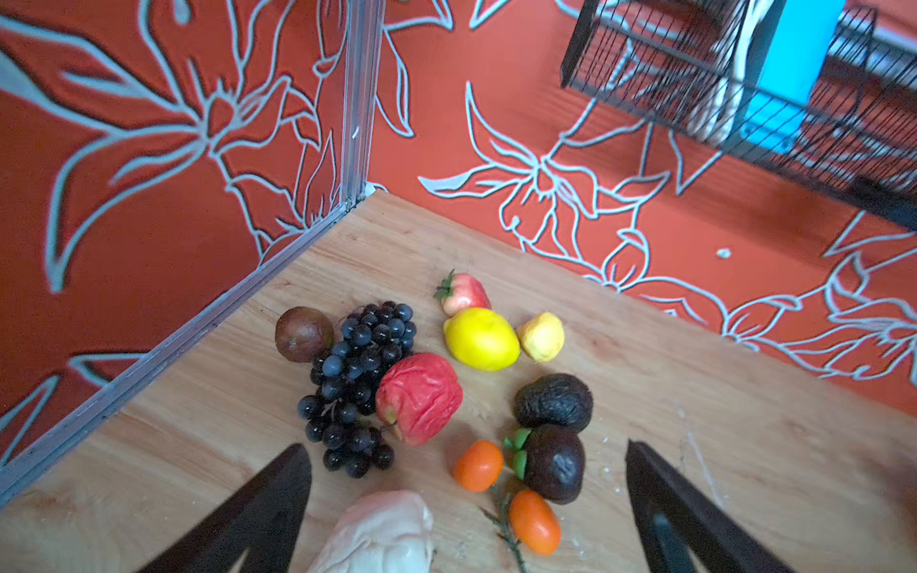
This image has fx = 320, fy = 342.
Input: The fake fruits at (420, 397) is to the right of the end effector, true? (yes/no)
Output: No.
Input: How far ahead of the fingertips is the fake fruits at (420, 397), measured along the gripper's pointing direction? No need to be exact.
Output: 0.14 meters.
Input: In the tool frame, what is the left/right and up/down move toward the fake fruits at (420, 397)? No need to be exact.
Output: 0.04 meters to the left, then 0.12 meters down.
